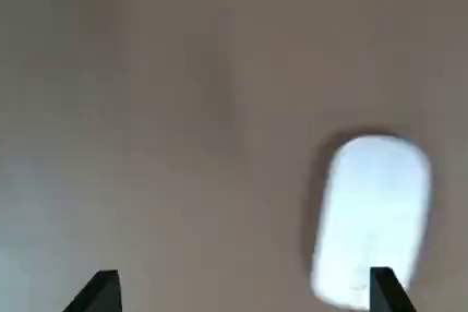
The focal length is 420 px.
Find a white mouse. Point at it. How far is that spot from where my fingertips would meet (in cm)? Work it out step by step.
Where the fingertips would meet: at (248, 271), depth ≈ 15.6 cm
White mouse: at (373, 218), depth ≈ 25.6 cm
Ahead = object depth − fingertip depth = 25.6 − 15.6 = 10.0 cm
Right of the fingertips ≈ 7.0 cm
Down from the fingertips ≈ 0.4 cm
Total distance = √(ahead² + right² + down²) = √(10.0² + 7.0² + 0.4²) = 12.2 cm
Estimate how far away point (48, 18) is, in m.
0.276
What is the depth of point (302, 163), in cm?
27.4
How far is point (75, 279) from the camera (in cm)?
29.6
